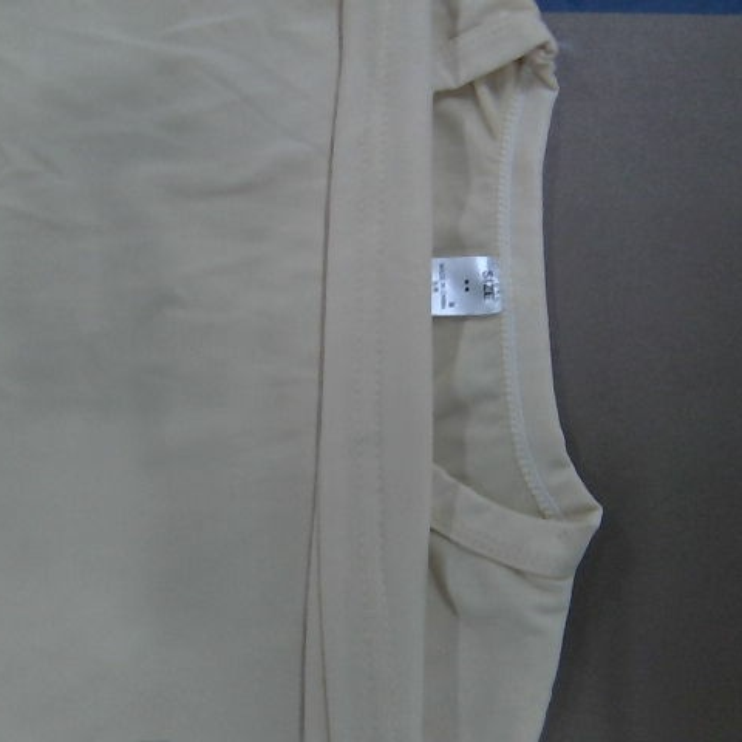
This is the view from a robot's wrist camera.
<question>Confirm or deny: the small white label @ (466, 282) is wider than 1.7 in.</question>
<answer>No.</answer>
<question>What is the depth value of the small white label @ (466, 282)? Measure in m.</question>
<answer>0.247</answer>
